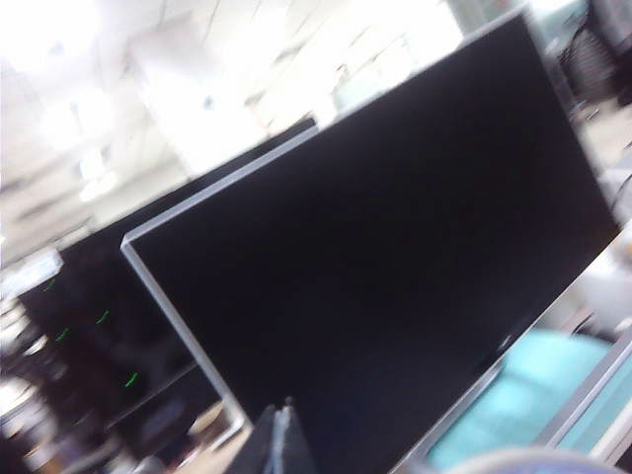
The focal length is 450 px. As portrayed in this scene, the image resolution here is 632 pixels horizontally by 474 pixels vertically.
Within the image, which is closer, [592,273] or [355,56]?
[592,273]

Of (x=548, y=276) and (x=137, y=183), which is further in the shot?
(x=137, y=183)

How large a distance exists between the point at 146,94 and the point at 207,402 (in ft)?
13.32

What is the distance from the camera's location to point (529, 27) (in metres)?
0.54

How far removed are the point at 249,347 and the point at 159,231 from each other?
123 millimetres

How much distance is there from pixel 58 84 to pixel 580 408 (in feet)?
14.84

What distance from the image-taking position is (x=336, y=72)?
4813mm

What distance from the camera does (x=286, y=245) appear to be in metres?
0.41

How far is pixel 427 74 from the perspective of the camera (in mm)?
478

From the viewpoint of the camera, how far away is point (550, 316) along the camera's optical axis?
77.2 cm

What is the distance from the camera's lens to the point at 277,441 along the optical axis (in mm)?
86

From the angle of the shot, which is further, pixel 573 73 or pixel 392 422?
pixel 573 73

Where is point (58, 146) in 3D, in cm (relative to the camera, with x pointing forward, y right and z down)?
(426.5, -251.4, -86.9)

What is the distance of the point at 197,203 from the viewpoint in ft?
1.25

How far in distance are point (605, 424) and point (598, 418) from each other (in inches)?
0.44

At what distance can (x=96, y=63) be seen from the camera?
13.104 ft

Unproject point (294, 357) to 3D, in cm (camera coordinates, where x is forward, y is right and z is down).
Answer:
(40.3, -2.7, 10.7)

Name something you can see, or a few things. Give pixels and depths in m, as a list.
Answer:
- big black flat monitor [395,257]: 0.450 m
